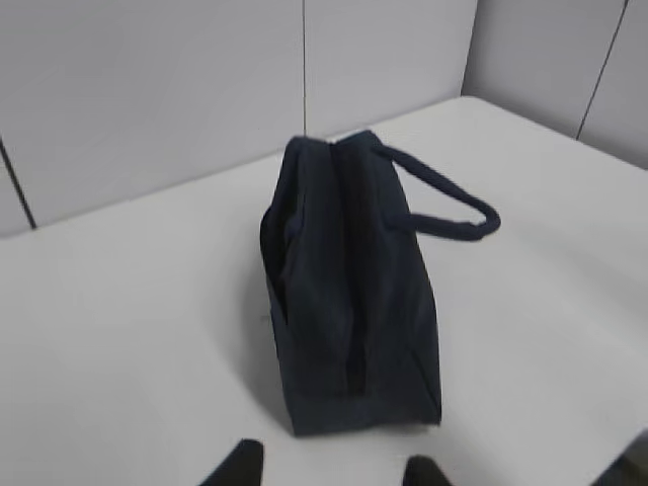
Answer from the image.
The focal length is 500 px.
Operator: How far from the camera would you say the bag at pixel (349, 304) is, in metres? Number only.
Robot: 0.335
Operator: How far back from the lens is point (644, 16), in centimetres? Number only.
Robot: 66.6
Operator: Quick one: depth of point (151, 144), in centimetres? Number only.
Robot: 62.6
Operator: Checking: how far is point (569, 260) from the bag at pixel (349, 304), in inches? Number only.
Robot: 13.1
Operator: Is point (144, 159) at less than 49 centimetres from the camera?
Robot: no
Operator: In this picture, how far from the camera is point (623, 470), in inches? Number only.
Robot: 15.0
